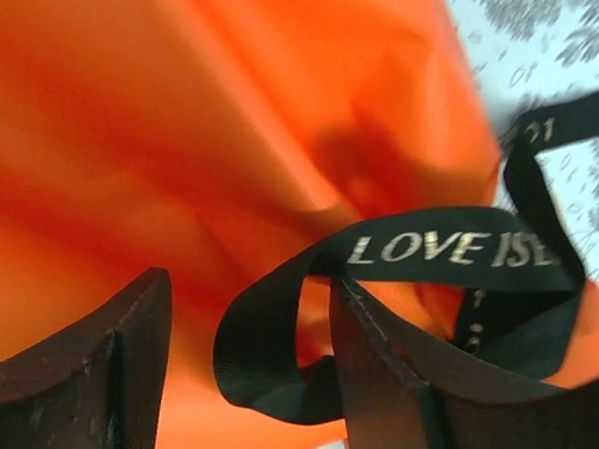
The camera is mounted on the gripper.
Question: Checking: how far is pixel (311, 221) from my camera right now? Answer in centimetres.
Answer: 14.2 centimeters

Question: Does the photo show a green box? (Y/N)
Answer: N

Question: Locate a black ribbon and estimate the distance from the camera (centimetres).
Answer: (441, 249), 14.8 centimeters

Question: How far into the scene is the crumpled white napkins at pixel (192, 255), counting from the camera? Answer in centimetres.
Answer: Not in the image

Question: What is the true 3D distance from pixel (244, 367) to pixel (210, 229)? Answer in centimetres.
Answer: 4.1 centimeters

